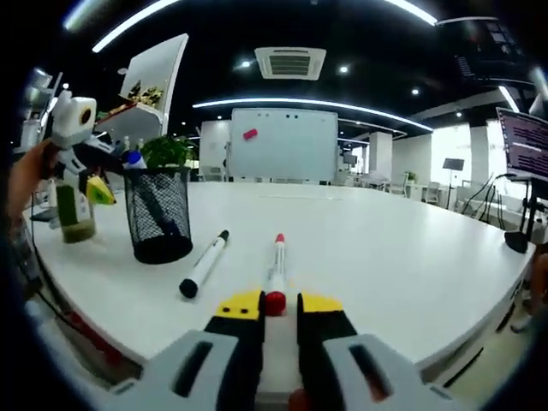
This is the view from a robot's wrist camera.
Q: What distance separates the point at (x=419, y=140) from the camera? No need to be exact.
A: 15 feet
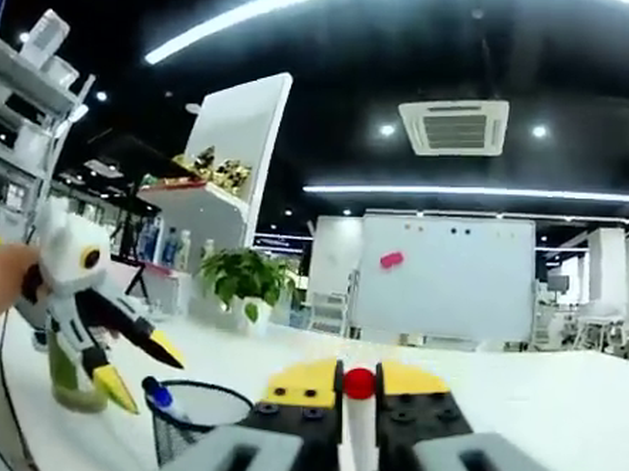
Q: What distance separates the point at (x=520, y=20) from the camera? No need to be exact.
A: 5 feet
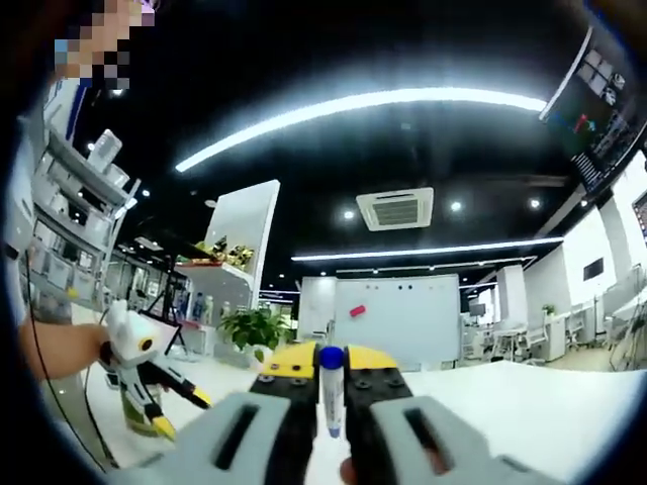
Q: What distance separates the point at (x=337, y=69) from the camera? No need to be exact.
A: 5 feet
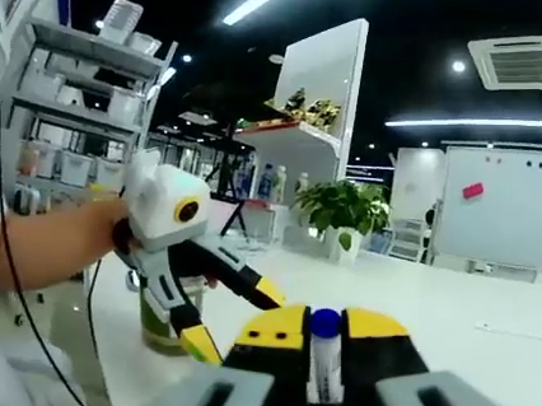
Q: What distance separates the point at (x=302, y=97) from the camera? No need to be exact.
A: 4 feet
